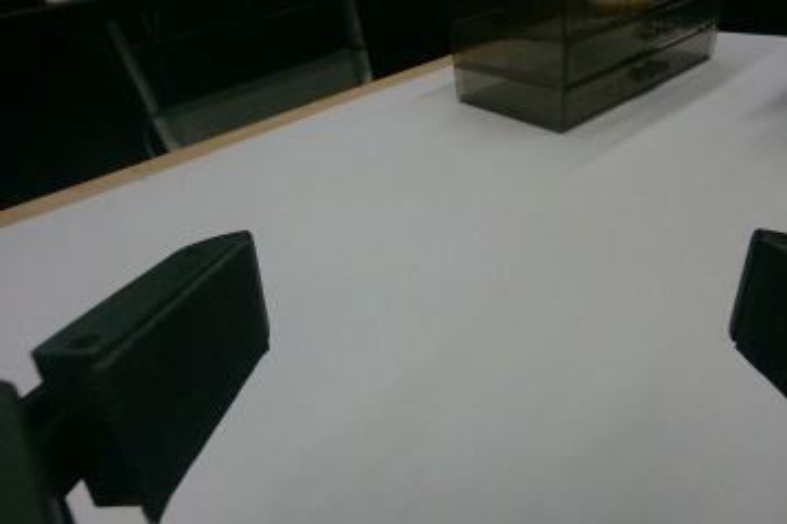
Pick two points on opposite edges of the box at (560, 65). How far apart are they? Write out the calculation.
Actual size ≈ 23.5 cm
Endpoints: (454, 65), (691, 65)
Size in the image = 691 − 454 = 237 px
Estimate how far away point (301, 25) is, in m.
1.633
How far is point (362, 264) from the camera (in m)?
0.273
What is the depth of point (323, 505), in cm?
16.4
